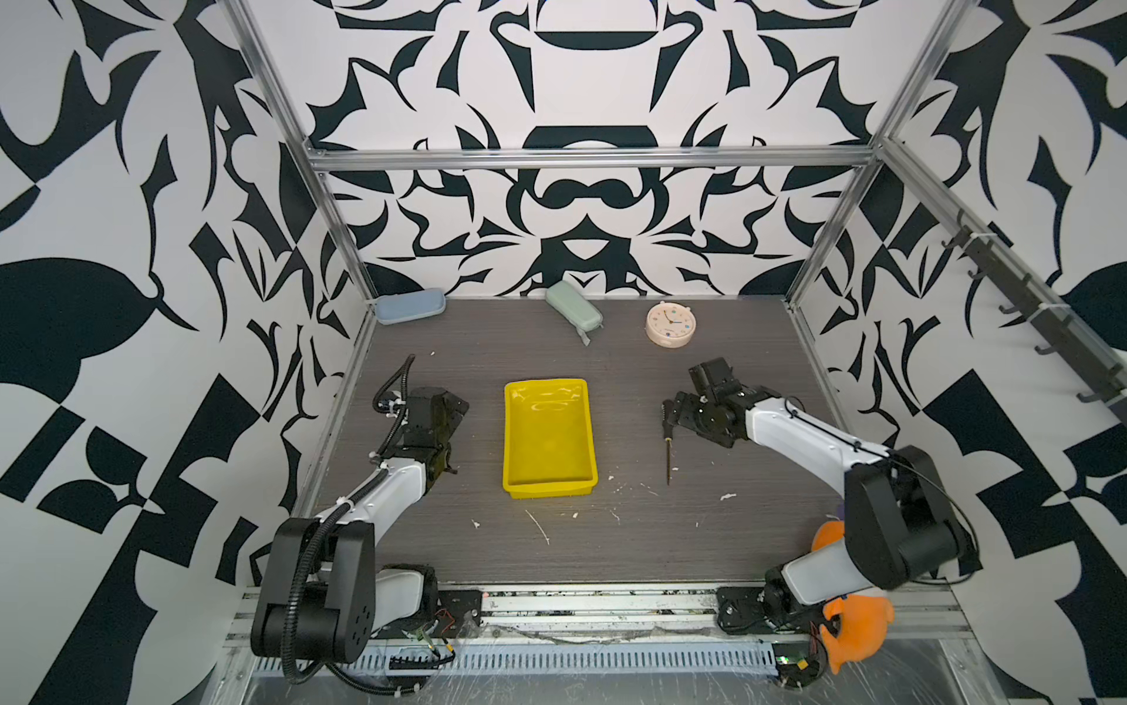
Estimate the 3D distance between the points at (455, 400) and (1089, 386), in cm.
90.5
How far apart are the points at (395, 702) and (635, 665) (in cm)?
37.5
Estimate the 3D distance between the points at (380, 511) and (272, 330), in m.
0.54
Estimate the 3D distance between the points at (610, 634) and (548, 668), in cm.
11.2
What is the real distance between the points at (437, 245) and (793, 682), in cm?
114.3
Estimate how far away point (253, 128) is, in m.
0.82
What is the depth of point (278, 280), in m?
0.88
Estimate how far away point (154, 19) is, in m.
0.62
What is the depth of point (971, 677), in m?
0.69
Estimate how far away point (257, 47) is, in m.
0.78
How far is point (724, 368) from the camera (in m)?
0.73
